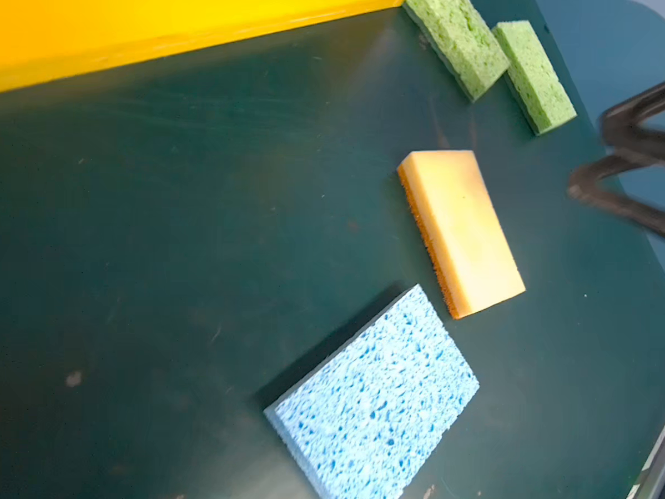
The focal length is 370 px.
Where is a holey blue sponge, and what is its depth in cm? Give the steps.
Location: (372, 409)
Opposite edges: (333, 351), (425, 461)
Span in the image = √((425 - 333)² + (461 - 351)²) = 143 px
True span ≈ 7.8 cm
Depth = focal length · true span / span in the image = 370 · 7.8 / 143 = 20.2 cm
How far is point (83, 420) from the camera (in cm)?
14.8
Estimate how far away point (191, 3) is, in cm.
20.7
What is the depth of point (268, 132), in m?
0.23
